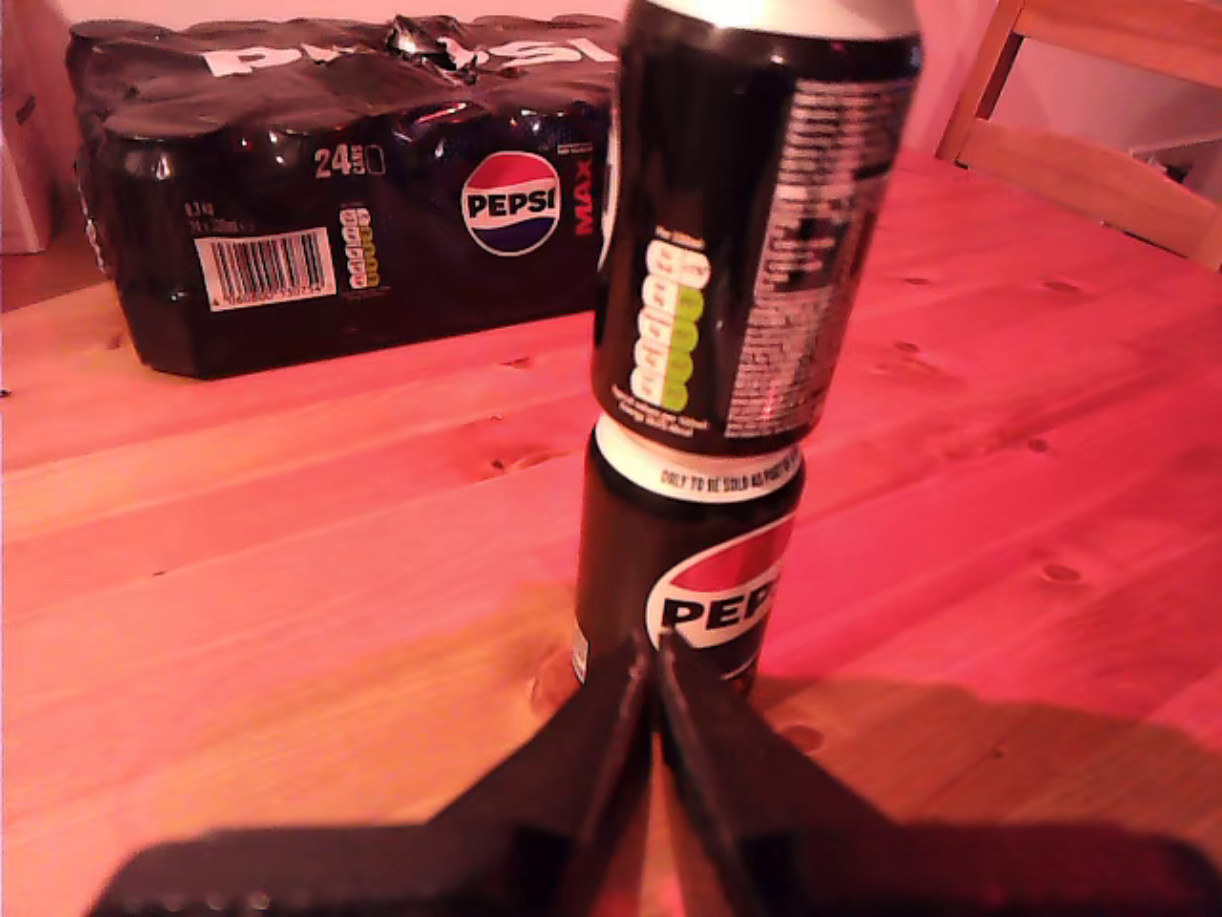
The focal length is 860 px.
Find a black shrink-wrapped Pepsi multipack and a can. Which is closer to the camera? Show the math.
Black shrink-wrapped Pepsi multipack: at (308, 190), depth ≈ 42.0 cm
Can: at (757, 123), depth ≈ 16.6 cm
Compare the depths: 16.6 < 42.0
Answer: can
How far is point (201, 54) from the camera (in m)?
0.495
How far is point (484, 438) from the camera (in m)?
0.424
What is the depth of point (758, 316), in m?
0.191
